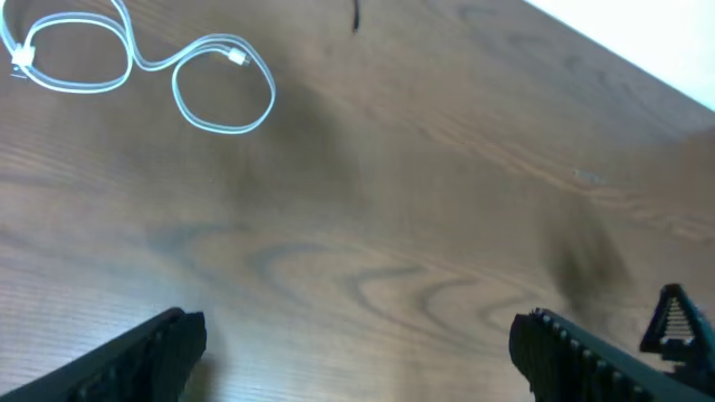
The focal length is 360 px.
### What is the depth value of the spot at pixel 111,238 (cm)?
34.3 cm.

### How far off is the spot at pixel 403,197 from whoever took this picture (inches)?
18.7 in.

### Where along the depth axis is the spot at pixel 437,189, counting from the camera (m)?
0.498 m.

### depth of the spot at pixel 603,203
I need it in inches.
24.6 in.

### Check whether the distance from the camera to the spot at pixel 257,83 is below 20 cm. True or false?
False.

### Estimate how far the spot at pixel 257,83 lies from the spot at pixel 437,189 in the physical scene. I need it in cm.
26.8 cm.

